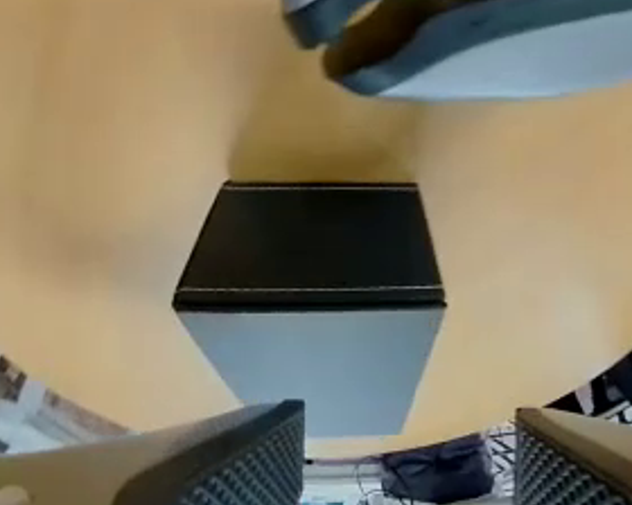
**Question:** Work out how far the spot at (197,258) is from the camera's viewpoint. Tell me briefly.
**Answer:** It's about 0.170 meters away.

**Question:** What's the range from the camera to the box seen at (308,246)? Tell me briefly.
**Answer:** Maybe 0.170 meters.

**Question:** Figure out the depth difference between the spot at (348,201) and the closer spot at (299,289)
Tell me briefly.
**Answer:** The spot at (348,201) sits 0.053 meters further back.

**Question:** Depth of the spot at (479,140) from the viewer? Tell me briefly.
**Answer:** Roughly 0.197 meters from the viewpoint.

**Question:** closest to cam between the spot at (163,156) and the spot at (511,116)? Tell me briefly.
**Answer:** Going with the spot at (511,116).

**Question:** Report the depth value at the spot at (432,149). Tell me briefly.
**Answer:** Close to 0.204 meters.

**Question:** For the log: distance between the box seen at (308,246) and the spot at (299,289)? Tell me briefly.
**Answer:** Straight line: 0.029 meters.

